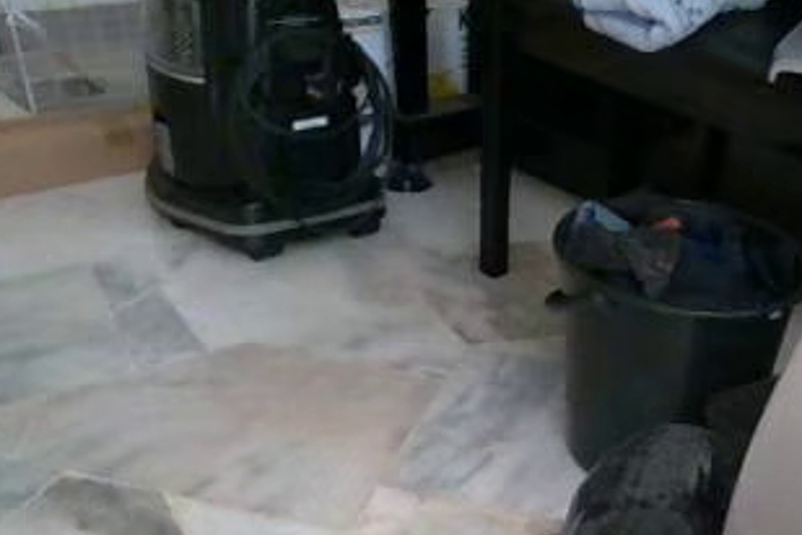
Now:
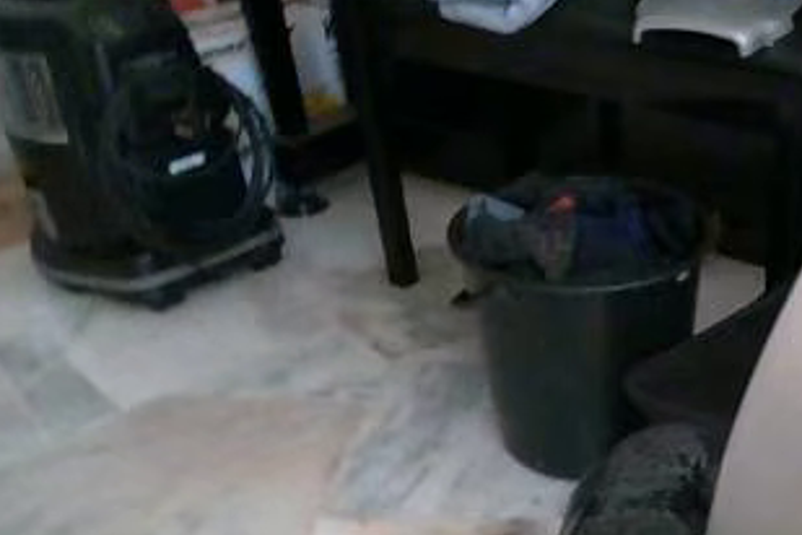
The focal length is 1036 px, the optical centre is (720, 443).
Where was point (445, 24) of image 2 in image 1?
[586, 33]
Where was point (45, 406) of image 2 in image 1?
[135, 331]
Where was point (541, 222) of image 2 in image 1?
[645, 238]
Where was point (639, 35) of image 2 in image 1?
[775, 75]
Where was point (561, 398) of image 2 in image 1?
[635, 411]
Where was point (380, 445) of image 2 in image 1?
[447, 425]
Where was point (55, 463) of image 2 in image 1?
[136, 388]
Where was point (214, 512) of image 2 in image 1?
[279, 462]
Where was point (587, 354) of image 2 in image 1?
[669, 373]
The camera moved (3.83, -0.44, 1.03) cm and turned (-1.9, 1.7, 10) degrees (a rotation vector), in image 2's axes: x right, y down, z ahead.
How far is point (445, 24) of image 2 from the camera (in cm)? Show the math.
In image 1: (586, 33)
Lens distortion: small
With the camera's turn undone = (586, 33) rotated by (1.9, -1.7, -10) degrees = (479, 24)
Disparity in x = 479 − 445 = 34 px
Pixels from centre = 479 − 720 = -241 px
Depth = (focal length × move right − pixels from centre × move ahead) ÷ disparity = (1036 × 3.83 − (-241) × 1.03) ÷ 34 = (3967.88 − (-248.23)) ÷ 34 = 4216.11 ÷ 34 = 124.0 cm
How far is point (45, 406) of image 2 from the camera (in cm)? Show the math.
In image 1: (135, 331)
Lens distortion: too large to triangulate
Depth ≈ 126.4 cm
